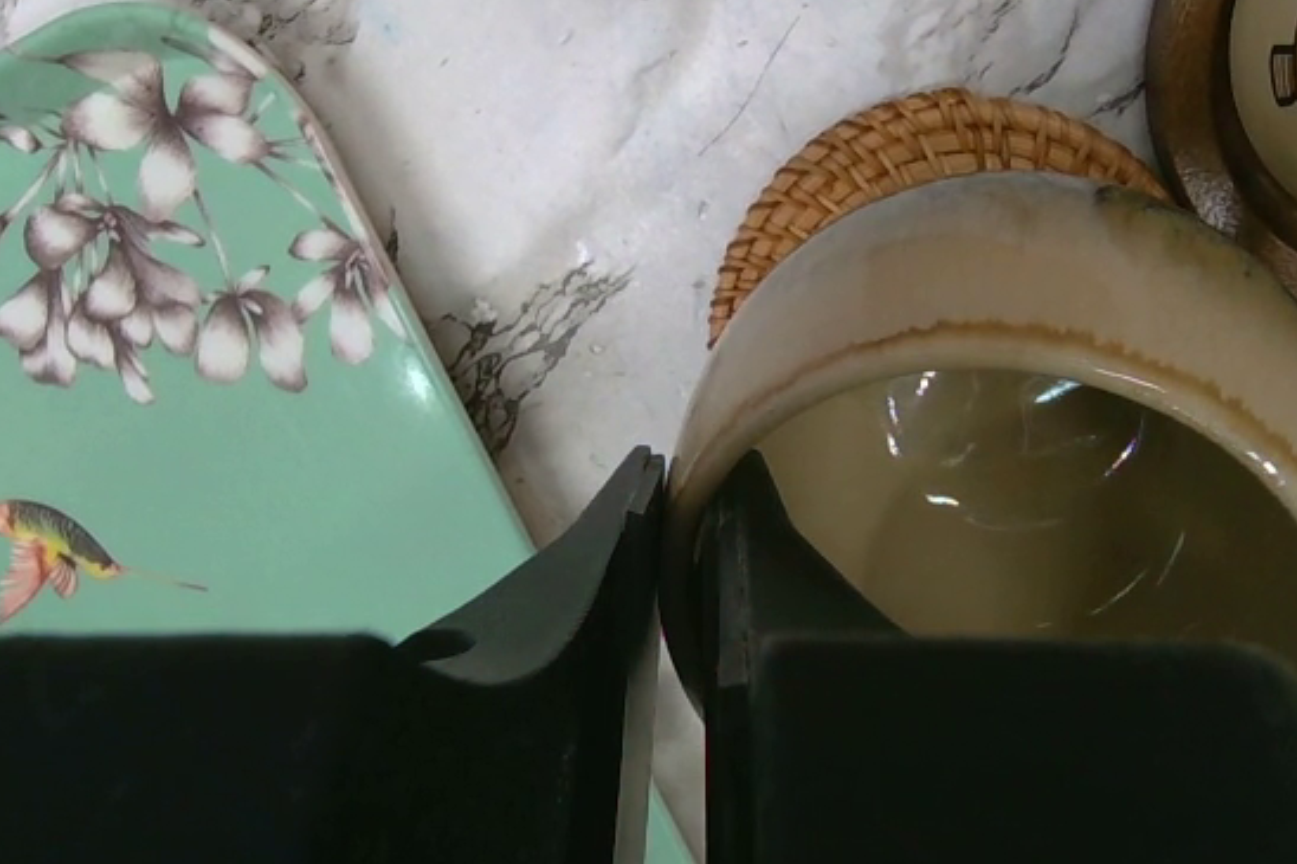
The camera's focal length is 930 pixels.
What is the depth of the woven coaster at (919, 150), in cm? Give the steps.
Physical span: about 7.8 cm
Edge pixels: (729, 244), (1095, 129)
Span in the image = sqrt((1095 - 729)^2 + (244 - 129)^2) = 384 px
Distance from the camera = focal length * physical span / span in the image = 930 * 7.8 / 384 = 18.9 cm
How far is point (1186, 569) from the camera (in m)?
0.151
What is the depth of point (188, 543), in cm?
25.3
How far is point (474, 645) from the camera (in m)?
0.071
